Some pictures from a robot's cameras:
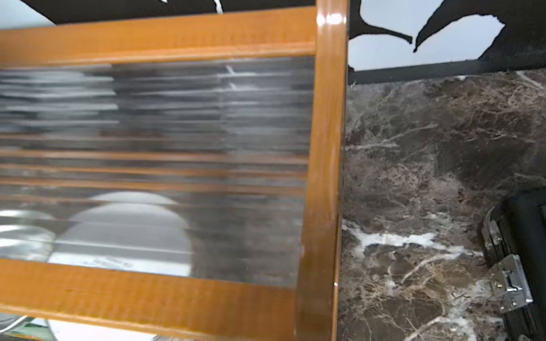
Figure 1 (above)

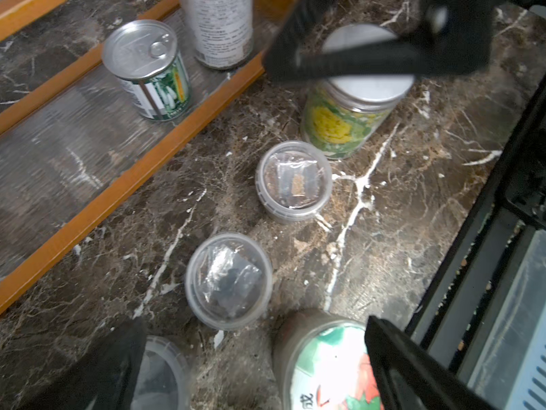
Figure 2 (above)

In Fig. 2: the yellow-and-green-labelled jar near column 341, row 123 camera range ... 22.7 cm
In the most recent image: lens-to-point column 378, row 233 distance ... 26.6 cm
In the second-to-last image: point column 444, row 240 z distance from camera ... 27.8 cm
